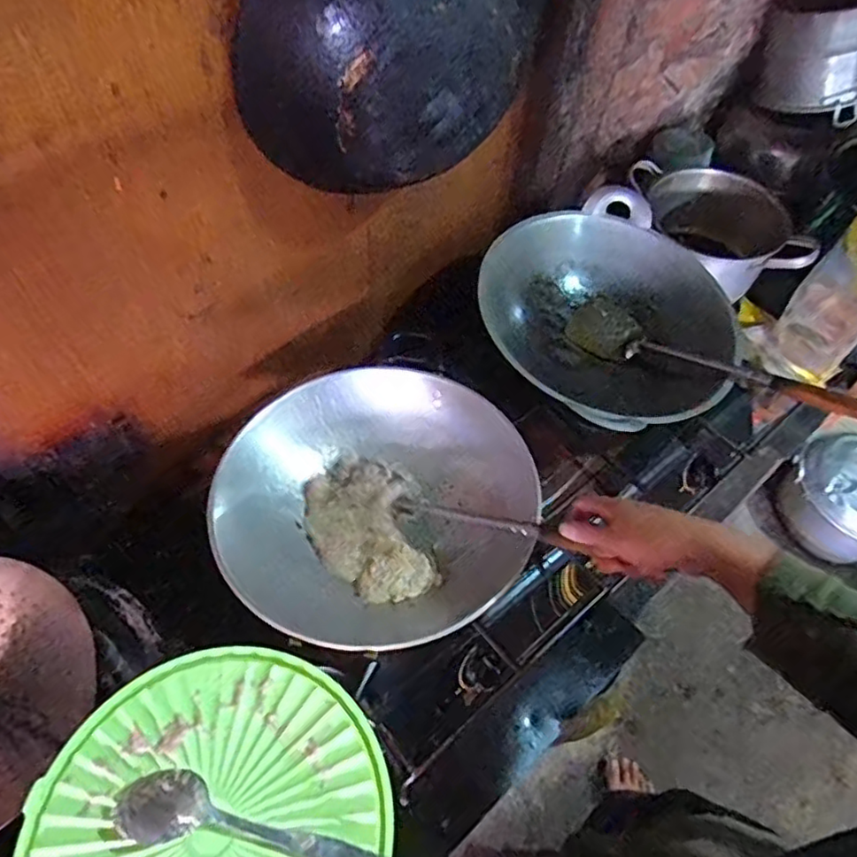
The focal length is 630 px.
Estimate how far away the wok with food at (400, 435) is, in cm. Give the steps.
Edge pixels: (206, 510), (541, 510)
Real size: about 38.4 cm
Size in the image = 541 - 206 = 335 px
Distance from the camera = focal length * real size / size in the image = 630 * 38.4 / 335 = 72.2 cm
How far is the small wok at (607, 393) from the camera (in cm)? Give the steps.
Edge pixels: (483, 321), (737, 322)
Real size: about 35.2 cm
Size in the image = sqrt((737 - 483)^2 + (322 - 321)^2) = 254 px
Distance from the camera = focal length * real size / size in the image = 630 * 35.2 / 254 = 87.3 cm
